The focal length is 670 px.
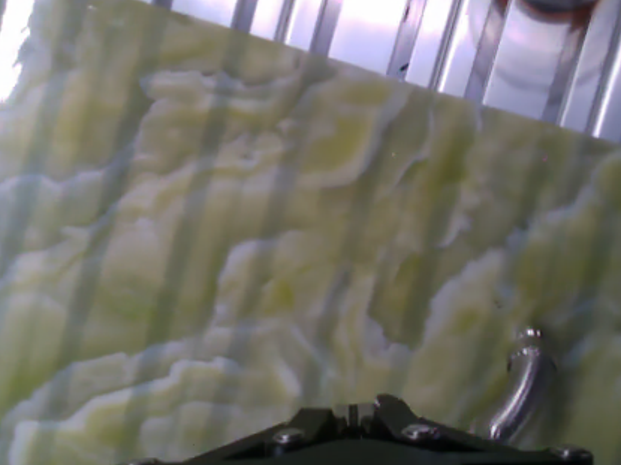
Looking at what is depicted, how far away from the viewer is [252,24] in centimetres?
33.8

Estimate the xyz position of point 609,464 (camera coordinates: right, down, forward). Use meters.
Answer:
(0.148, 0.115, 0.326)

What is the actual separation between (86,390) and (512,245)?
223 millimetres

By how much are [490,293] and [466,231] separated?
3.3 cm

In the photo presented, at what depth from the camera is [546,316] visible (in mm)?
327

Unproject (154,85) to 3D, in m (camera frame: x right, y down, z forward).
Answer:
(-0.076, -0.072, 0.341)

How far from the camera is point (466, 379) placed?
33.1 cm

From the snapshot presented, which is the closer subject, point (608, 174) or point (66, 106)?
point (608, 174)

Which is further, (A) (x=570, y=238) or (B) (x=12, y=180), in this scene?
(B) (x=12, y=180)

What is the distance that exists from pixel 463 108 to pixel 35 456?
10.75 inches

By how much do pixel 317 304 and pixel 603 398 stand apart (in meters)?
0.15

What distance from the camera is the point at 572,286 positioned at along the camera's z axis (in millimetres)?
326

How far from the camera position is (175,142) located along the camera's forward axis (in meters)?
0.34

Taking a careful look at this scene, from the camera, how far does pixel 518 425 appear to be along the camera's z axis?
0.29 metres

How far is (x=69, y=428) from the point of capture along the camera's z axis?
34.8 cm

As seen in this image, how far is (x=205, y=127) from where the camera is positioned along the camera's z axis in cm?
33.9

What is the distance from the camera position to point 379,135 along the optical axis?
332 mm

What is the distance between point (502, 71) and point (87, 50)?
0.20 metres

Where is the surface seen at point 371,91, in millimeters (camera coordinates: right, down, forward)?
(30, -70, 332)

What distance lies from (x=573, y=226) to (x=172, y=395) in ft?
0.71
